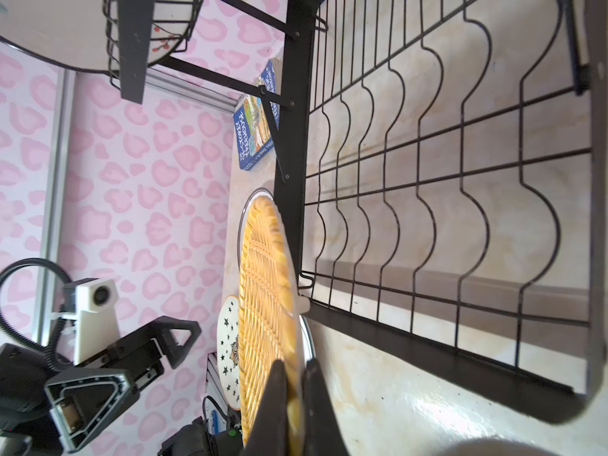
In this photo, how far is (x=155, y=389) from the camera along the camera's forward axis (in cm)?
70.5

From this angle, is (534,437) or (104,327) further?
(104,327)

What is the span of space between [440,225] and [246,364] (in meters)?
0.19

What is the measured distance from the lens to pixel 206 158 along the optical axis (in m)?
0.78

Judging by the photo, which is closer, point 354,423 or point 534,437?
point 534,437

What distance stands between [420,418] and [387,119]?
27.4 cm

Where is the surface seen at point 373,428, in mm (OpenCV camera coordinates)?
(74, 200, 275)

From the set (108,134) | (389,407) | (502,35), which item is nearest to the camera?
(502,35)

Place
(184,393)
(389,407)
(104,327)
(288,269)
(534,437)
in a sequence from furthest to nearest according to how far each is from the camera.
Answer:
(184,393) → (104,327) → (389,407) → (534,437) → (288,269)

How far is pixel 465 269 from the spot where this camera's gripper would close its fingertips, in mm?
179

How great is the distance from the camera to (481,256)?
0.20 metres

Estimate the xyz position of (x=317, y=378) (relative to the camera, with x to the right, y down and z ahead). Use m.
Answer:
(0.004, 0.044, 0.080)

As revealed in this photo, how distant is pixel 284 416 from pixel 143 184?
77.2 cm

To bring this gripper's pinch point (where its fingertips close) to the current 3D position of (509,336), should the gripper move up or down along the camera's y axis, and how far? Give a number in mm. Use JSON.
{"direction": "down", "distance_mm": 21}

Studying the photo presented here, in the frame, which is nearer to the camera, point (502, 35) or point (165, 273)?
point (502, 35)

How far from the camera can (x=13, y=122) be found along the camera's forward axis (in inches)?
21.21

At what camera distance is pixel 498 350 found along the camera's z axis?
0.629 feet

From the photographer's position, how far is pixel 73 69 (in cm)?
20.4

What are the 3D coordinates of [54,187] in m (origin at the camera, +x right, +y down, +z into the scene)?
(-0.567, -0.086, 0.553)

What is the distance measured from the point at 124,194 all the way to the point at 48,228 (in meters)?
0.17

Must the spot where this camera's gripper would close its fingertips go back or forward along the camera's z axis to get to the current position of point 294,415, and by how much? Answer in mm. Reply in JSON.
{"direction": "back", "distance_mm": 21}

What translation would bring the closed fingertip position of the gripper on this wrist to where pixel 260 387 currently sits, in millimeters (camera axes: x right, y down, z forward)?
(-20, 37, 55)

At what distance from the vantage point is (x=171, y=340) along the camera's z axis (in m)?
0.33

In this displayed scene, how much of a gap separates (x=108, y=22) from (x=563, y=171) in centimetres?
32.9

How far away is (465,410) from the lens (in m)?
0.21

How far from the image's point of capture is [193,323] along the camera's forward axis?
0.32 meters

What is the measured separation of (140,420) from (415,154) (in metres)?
0.91
